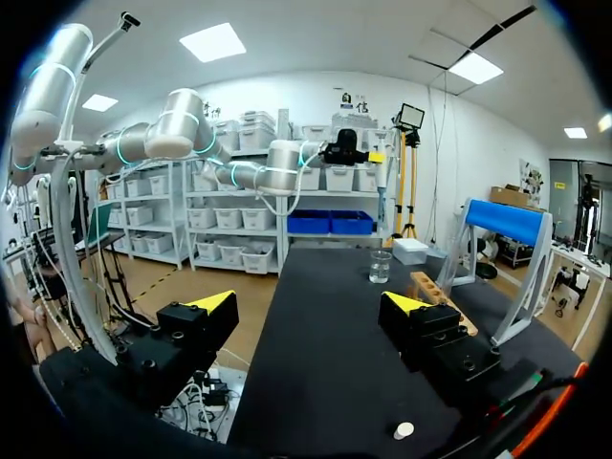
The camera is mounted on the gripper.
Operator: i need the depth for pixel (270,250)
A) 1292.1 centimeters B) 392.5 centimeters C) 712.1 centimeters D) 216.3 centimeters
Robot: D) 216.3 centimeters
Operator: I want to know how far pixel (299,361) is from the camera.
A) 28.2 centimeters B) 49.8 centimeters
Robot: A) 28.2 centimeters
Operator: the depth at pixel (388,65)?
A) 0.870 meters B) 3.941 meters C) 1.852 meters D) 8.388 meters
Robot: C) 1.852 meters
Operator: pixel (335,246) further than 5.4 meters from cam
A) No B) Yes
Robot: A) No
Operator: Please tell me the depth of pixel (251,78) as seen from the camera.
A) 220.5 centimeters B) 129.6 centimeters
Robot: A) 220.5 centimeters
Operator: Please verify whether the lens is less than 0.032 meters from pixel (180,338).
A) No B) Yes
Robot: A) No
